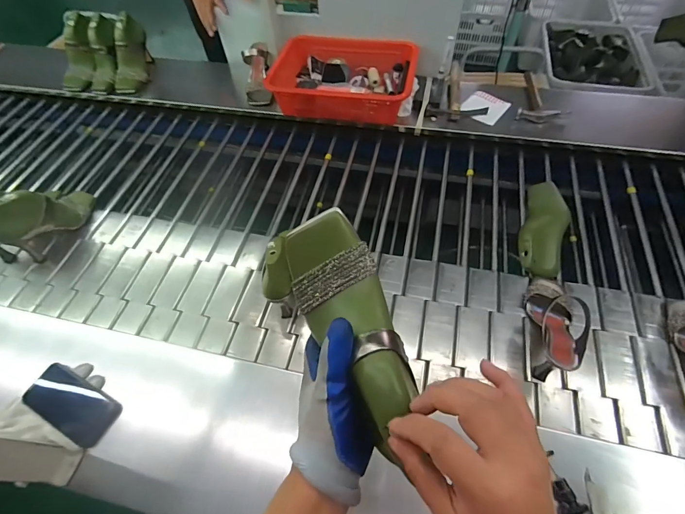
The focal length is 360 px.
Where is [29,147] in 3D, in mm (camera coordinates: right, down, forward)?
(-1053, -367, 1210)

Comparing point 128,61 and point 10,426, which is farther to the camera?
point 128,61

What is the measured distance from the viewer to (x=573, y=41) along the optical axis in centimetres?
217.1

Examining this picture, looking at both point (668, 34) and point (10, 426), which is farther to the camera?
point (668, 34)

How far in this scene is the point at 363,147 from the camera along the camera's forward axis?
3.575ft

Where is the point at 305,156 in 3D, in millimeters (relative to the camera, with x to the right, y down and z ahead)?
(-107, -295, 1049)

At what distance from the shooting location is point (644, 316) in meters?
0.713

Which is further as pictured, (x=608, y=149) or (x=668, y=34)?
(x=668, y=34)

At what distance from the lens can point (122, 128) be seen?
1185 mm

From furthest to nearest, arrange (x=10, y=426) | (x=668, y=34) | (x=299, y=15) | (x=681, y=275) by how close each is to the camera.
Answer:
(x=668, y=34), (x=299, y=15), (x=681, y=275), (x=10, y=426)

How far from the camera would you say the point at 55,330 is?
71.4cm

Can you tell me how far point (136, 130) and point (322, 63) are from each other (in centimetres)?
64.2

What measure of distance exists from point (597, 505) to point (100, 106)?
66.95 inches

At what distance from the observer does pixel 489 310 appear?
2.404ft

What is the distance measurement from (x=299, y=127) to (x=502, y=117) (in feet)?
1.958

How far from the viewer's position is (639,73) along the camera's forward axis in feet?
6.820

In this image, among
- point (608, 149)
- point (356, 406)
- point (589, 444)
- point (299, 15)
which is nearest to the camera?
point (356, 406)

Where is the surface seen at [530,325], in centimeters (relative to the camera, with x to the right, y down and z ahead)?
(37.1, 13.5, 70.9)

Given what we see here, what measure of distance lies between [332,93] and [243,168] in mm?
324

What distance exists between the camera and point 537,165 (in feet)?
3.220

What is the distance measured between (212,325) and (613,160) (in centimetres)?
111.5

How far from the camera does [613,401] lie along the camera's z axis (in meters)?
0.625

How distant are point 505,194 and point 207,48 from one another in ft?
4.773
